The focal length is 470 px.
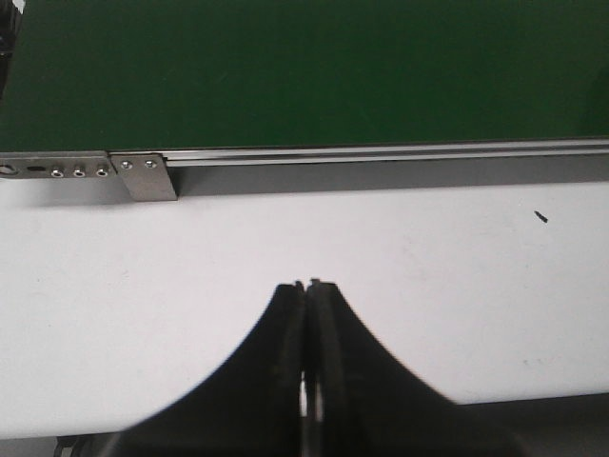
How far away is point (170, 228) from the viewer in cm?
36.6

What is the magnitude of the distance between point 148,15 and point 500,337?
1.187 ft

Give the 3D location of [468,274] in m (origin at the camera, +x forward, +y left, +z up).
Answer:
(0.365, -0.127, -0.052)

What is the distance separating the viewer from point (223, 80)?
34.7 centimetres

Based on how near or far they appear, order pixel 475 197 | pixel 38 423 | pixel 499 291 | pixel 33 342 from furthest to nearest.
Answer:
pixel 475 197, pixel 499 291, pixel 33 342, pixel 38 423

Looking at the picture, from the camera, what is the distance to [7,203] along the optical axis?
36.5 centimetres

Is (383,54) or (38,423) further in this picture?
(383,54)

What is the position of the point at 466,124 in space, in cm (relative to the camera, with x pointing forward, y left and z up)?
(34.4, -11.9, 6.1)

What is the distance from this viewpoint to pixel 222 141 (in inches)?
12.75

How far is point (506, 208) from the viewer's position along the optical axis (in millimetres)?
394

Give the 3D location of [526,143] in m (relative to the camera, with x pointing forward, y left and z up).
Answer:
(0.342, -0.161, 0.047)

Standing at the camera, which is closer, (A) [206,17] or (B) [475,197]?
(A) [206,17]

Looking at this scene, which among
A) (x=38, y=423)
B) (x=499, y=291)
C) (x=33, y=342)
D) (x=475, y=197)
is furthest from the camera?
(x=475, y=197)

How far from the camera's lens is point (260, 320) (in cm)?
9.8

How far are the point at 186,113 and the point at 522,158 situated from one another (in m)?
0.29

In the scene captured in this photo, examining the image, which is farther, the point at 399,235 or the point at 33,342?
the point at 399,235

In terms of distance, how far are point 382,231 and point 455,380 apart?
0.394 ft

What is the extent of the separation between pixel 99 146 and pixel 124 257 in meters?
0.09

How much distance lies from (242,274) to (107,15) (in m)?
0.23

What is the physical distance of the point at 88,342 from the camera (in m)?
0.33

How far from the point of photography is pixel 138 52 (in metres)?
0.35

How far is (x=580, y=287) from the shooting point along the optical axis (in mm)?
367

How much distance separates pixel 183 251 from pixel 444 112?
0.22 m
